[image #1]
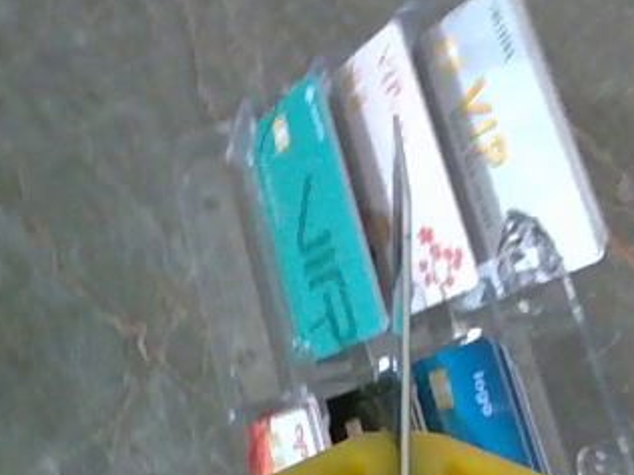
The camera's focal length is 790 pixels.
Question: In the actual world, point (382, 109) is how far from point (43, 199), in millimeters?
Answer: Around 144 millimetres.

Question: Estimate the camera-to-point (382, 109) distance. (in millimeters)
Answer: Depth: 245 millimetres.

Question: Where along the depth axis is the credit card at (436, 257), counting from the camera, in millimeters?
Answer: Depth: 231 millimetres.

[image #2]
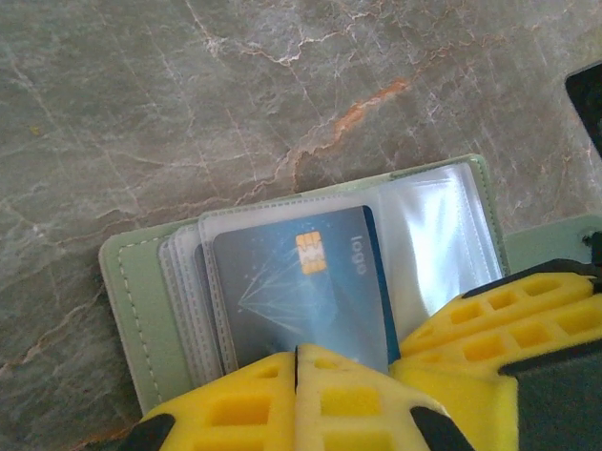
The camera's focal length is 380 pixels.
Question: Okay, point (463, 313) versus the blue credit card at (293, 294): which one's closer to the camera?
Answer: Looks like the blue credit card at (293, 294).

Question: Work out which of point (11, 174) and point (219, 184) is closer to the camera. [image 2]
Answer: point (11, 174)

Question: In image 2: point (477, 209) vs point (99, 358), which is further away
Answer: Point (477, 209) is more distant.

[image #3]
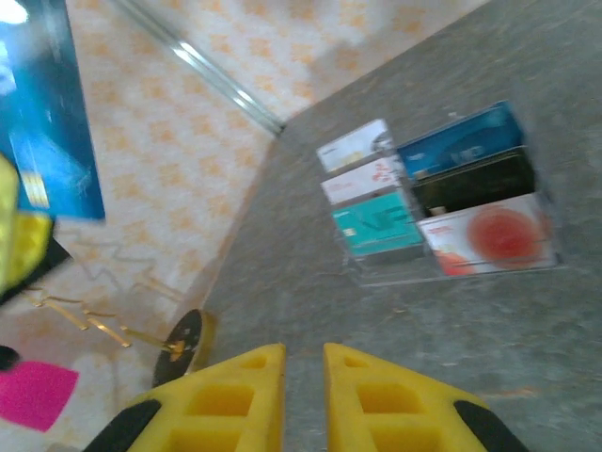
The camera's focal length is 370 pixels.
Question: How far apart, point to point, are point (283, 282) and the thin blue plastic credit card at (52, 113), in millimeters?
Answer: Approximately 430 millimetres.

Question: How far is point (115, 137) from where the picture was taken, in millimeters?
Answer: Its depth is about 720 millimetres.

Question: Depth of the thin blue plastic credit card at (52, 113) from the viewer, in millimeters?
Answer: 116 millimetres, roughly.

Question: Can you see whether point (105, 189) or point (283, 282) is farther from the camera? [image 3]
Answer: point (105, 189)

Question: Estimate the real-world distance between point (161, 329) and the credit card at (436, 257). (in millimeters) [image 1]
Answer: Approximately 120 millimetres.

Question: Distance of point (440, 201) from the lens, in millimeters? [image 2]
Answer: I'd estimate 147 millimetres.

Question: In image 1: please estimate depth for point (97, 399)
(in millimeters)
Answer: It's 296 millimetres away.

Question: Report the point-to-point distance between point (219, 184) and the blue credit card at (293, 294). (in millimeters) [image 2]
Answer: The distance is about 37 millimetres.

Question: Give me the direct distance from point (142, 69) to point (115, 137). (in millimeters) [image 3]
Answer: 162 millimetres

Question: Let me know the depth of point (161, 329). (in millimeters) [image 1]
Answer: That's 303 millimetres.

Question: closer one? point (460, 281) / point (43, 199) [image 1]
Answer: It looks like point (460, 281) is nearer.

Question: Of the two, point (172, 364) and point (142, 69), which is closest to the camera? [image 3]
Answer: Pretty sure it's point (172, 364).

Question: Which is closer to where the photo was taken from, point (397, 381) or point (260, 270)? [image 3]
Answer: Pretty sure it's point (397, 381).

